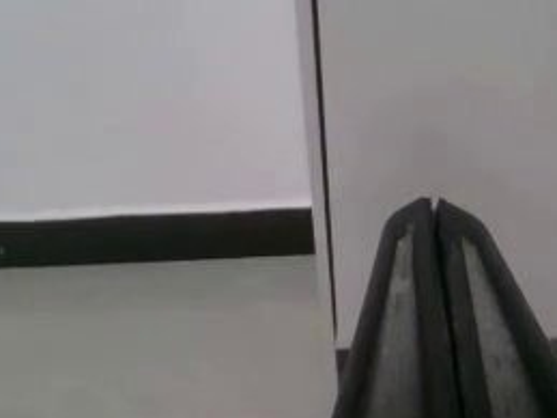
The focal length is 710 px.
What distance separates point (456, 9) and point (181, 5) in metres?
0.325

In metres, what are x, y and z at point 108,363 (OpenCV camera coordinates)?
(-0.162, 0.149, 0.703)

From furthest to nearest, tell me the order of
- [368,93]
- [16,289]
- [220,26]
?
[16,289], [220,26], [368,93]

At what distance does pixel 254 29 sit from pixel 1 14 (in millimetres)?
209

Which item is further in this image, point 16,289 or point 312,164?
point 16,289

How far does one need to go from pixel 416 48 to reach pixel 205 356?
0.425 meters

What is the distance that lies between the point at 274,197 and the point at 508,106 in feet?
1.261

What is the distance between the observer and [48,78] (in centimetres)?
67.1

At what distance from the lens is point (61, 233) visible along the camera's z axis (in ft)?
2.544

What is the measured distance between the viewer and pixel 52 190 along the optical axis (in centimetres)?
75.1

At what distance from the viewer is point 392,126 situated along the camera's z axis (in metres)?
0.394

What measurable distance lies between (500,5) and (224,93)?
360 millimetres

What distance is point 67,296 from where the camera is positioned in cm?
77.0

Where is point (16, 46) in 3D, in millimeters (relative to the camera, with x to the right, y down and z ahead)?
(-222, -138, 653)

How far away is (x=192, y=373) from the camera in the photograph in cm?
68.2

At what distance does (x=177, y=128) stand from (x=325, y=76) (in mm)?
345

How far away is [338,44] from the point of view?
36.1cm

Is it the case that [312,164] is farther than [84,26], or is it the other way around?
[84,26]

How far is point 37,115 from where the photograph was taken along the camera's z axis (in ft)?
2.285

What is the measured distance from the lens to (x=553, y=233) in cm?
45.1

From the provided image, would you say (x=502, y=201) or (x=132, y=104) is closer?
(x=502, y=201)

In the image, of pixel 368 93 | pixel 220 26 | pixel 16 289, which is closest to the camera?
pixel 368 93

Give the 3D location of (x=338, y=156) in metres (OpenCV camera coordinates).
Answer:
(0.035, -0.030, 0.406)
